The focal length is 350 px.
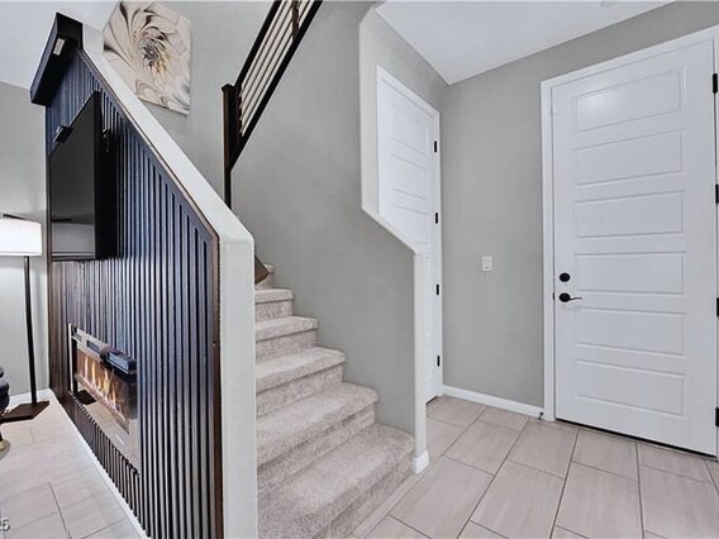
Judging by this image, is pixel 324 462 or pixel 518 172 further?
pixel 518 172

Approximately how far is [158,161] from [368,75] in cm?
156

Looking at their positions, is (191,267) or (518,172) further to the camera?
(518,172)

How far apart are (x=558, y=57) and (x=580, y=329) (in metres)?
1.97

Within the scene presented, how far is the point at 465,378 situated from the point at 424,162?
1.87 meters

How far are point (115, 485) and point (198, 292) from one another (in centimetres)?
141

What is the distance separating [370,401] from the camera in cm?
206

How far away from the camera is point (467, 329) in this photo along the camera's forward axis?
10.0 ft

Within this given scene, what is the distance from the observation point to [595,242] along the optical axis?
2.49 meters

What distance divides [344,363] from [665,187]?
227 cm

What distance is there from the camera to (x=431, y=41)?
257 centimetres

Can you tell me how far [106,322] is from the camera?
167 centimetres

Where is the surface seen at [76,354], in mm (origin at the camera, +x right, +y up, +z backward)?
(-1849, -557, -2226)

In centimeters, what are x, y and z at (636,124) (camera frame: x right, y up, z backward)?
(178, 93, -236)

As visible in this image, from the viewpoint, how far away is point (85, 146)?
164 cm

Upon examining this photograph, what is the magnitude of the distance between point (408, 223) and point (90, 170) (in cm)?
203

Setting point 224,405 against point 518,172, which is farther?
point 518,172

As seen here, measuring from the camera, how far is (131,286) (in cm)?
142

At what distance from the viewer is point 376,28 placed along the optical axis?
7.78 feet

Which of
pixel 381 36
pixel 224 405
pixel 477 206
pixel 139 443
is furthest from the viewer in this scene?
pixel 477 206

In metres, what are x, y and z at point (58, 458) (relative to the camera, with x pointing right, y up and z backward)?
(-1.74, -1.09, -1.97)

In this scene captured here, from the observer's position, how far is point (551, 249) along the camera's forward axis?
104 inches

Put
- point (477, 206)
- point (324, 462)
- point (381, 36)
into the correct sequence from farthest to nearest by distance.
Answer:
point (477, 206) > point (381, 36) > point (324, 462)
